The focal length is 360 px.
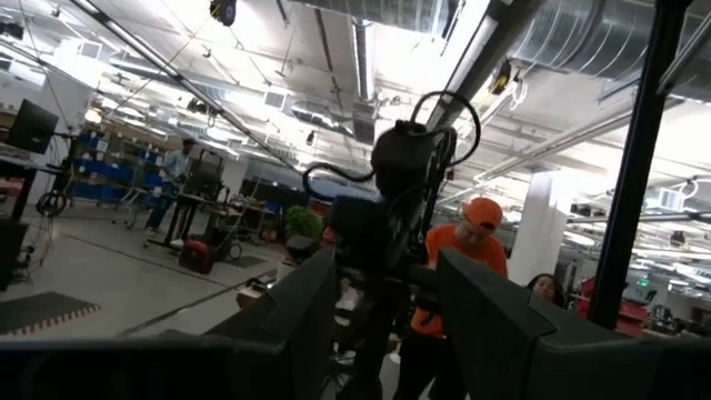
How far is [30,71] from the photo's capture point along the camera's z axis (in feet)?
13.536

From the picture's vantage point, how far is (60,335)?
2495mm

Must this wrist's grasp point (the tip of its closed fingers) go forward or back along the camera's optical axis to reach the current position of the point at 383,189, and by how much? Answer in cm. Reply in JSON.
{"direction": "forward", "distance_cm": 28.1}

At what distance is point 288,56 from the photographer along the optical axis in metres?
4.537

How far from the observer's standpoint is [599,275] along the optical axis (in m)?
0.638

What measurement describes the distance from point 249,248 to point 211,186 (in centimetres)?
126.8

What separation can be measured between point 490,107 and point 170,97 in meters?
4.980

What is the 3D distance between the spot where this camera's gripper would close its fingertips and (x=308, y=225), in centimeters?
198.3

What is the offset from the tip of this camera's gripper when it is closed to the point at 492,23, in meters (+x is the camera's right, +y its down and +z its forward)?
(0.696, -0.956, 1.759)

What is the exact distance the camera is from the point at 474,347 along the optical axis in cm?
8.0

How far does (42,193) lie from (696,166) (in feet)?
23.291

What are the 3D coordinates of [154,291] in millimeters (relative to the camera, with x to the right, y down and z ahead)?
(-2169, 949, 3818)

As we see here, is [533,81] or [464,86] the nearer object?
[464,86]

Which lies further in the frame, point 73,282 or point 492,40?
point 73,282

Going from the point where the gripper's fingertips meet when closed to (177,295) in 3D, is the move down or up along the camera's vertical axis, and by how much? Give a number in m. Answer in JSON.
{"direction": "down", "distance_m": 0.995}

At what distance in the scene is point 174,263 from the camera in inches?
197.26

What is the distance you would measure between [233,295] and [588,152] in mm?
4772

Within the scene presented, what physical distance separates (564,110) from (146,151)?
596.9cm

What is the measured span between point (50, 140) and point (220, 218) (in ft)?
8.340

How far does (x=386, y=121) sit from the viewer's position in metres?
5.118

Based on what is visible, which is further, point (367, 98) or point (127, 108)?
point (127, 108)

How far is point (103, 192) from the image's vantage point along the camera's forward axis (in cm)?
543.5

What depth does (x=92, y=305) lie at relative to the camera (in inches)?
122.35

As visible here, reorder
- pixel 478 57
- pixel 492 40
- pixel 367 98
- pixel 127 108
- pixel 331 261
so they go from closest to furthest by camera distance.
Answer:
pixel 331 261 < pixel 492 40 < pixel 478 57 < pixel 367 98 < pixel 127 108

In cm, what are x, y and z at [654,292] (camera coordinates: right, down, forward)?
(427.2, 129.2, 511.1)

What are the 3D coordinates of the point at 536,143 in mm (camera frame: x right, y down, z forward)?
(2283, -756, 4584)

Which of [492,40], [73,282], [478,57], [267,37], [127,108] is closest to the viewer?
[492,40]
